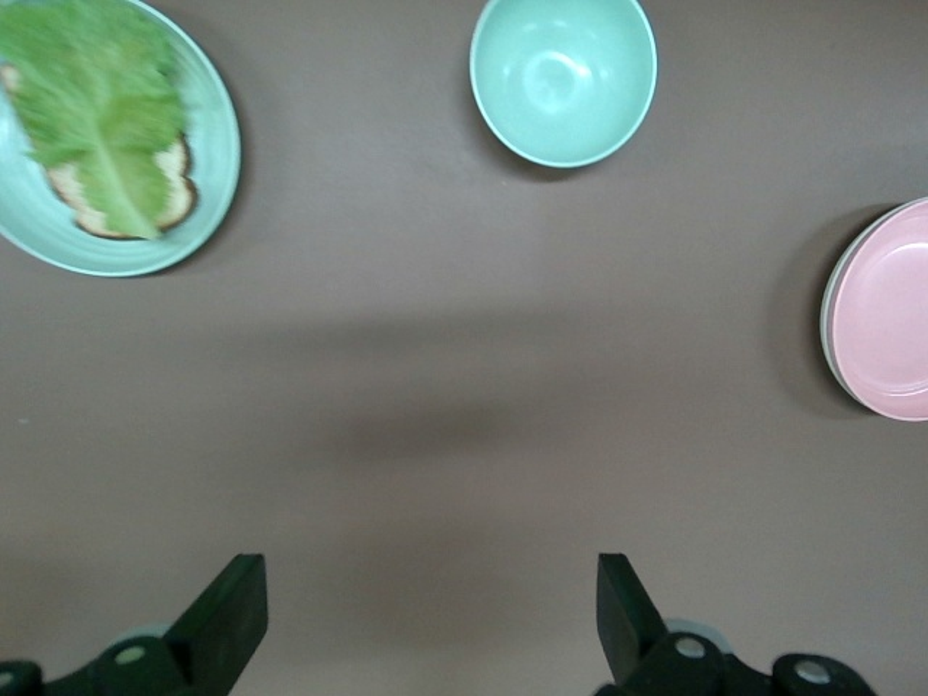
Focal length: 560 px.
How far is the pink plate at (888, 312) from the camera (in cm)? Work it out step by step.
Physical size ≈ 16.9 cm
Opposite edges: (873, 222), (873, 411)
Apparent size = 411 − 222 = 189 px
Depth = focal length × physical size ÷ apparent size = 560 × 16.9 ÷ 189 = 50.1 cm
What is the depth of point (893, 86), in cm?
47.1
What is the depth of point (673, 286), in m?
0.489
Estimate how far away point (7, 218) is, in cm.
41.3
